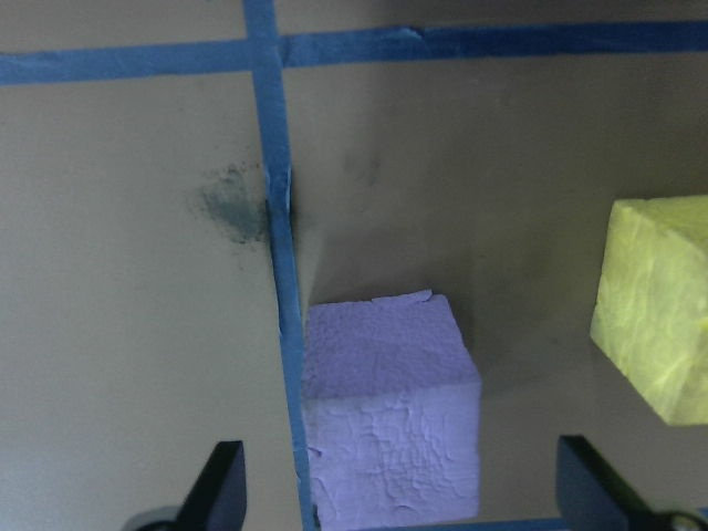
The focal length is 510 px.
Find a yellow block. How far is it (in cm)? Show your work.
Location: (659, 305)
Edge pixels: (648, 199), (648, 405)
Span in pixels = 405 - 199 = 206 px
True span ~ 7.5 cm
Depth = focal length * true span / span in pixels = 510 * 7.5 / 206 = 18.6 cm
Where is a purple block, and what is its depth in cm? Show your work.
Location: (388, 408)
Edge pixels: (304, 418), (480, 402)
Span in pixels = sqrt((480 - 304)**2 + (418 - 402)**2) = 177 px
True span ~ 5.5 cm
Depth = focal length * true span / span in pixels = 510 * 5.5 / 177 = 15.8 cm
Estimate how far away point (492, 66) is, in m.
0.175
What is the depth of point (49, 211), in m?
0.191
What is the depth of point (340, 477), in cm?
17.0
